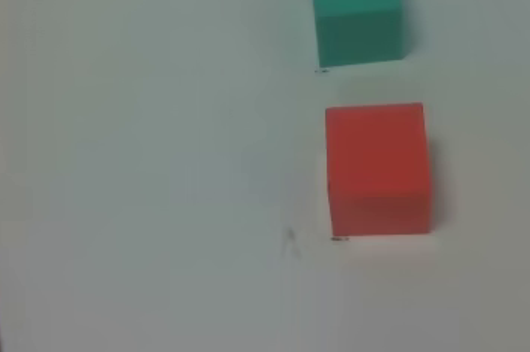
(1) Could you tell me how far to the left or right the teal cube located at 356,3 is from the fingers?
Solution: right: 1.4in
(2) How far ahead of the fingertips is the teal cube located at 356,3, measured along the gripper's pointing direction?
Solution: ~10.8in
